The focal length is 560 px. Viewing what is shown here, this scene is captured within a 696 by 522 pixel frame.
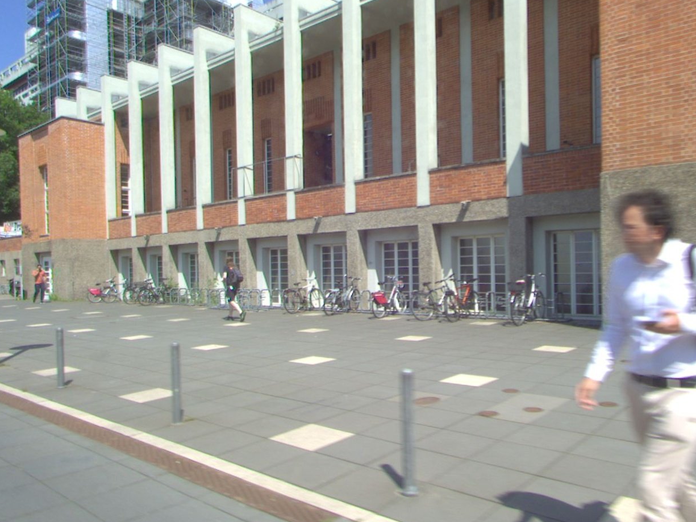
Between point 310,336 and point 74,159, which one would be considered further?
point 74,159

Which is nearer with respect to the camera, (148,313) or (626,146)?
(626,146)

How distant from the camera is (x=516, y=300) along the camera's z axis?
12.3m

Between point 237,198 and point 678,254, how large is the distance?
25.7 m

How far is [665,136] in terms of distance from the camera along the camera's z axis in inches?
405

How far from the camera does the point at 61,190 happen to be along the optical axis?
29.6 m

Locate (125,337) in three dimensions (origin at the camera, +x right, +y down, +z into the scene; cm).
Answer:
(-505, 168, 1298)

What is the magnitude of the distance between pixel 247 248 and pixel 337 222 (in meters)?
5.14

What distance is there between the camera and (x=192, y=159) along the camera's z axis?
29867 millimetres

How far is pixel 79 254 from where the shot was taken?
96.8 feet

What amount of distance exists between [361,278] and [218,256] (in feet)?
28.4

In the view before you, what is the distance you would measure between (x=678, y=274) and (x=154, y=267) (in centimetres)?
2855

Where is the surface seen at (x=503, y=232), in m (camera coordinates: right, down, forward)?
(4.34, -0.76, 15.33)

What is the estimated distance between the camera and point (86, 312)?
20988mm

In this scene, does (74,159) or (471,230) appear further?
(74,159)

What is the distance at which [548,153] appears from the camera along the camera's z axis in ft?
54.5

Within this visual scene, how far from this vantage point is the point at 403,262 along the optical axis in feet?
66.6

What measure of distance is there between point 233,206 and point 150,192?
11523 mm

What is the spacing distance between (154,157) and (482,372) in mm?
28739

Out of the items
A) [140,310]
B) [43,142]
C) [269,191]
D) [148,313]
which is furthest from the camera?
[43,142]

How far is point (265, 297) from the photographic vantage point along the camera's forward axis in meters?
22.5

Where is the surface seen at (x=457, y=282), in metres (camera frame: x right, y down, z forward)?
(3.34, 0.63, 16.71)

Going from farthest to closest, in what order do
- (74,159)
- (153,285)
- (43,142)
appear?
1. (43,142)
2. (74,159)
3. (153,285)
